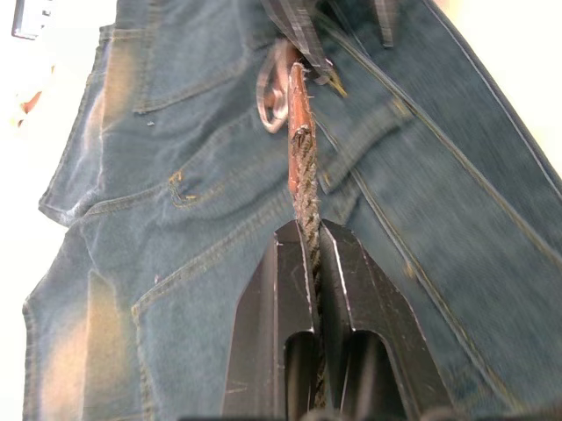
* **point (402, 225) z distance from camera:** 14.6 centimeters.
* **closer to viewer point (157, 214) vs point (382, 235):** Point (382, 235).
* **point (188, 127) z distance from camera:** 27.0 centimeters.
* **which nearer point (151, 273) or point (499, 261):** Point (499, 261).
